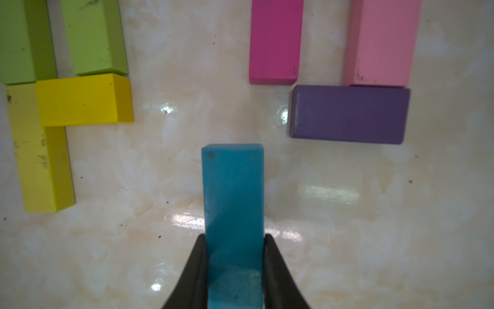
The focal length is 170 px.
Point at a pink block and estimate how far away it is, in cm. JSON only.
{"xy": [380, 43], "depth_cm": 9.7}
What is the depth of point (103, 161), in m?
0.14
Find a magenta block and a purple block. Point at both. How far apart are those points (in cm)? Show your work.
Magenta block: at (274, 43), depth ≈ 10.3 cm
Purple block: at (347, 115), depth ≈ 10.2 cm
Difference across the image ≈ 5.9 cm
Depth difference = 10.3 − 10.2 = 0.1 cm
Straight-line distance = √(difference across the image² + depth difference²) = √(5.9² + 0.1²) = 5.9 cm
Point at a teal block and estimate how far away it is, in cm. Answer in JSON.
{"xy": [234, 187], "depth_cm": 7.6}
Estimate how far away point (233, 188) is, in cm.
7.6
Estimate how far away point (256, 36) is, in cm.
10.3
